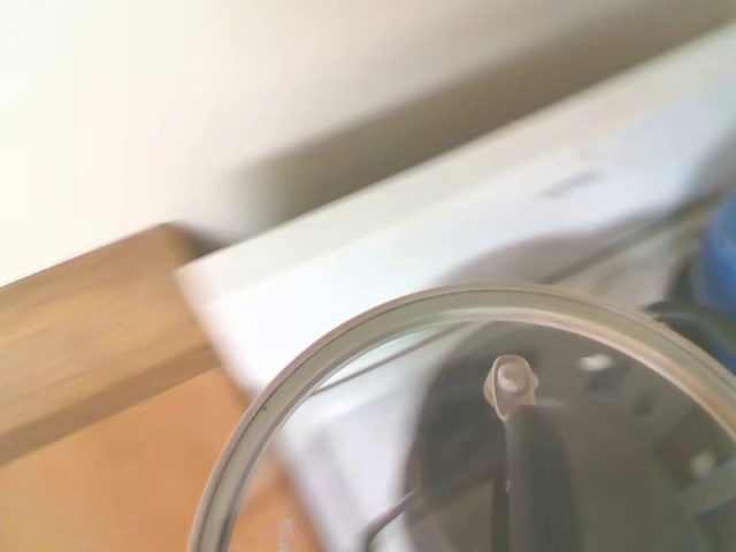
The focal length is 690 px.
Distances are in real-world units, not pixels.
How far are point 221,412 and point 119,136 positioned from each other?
199 millimetres

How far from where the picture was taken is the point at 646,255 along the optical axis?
0.528 metres

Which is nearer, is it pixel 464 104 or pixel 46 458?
pixel 46 458

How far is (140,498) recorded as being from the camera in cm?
42.6

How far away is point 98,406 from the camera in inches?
18.26

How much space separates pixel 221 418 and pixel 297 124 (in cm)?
22.8

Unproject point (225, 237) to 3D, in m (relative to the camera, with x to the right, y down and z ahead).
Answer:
(-0.132, -0.037, 0.600)

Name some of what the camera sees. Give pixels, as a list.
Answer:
- lid (345,345)

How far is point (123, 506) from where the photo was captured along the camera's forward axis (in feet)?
1.390

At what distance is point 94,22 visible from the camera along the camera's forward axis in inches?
15.69

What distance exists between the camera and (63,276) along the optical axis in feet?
1.664

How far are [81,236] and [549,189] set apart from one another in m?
0.345

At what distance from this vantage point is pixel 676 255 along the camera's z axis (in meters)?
0.527

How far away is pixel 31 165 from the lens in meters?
0.457

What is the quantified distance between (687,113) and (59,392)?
1.520 ft

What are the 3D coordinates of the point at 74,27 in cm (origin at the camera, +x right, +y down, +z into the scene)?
(-17.3, -14.4, 39.6)
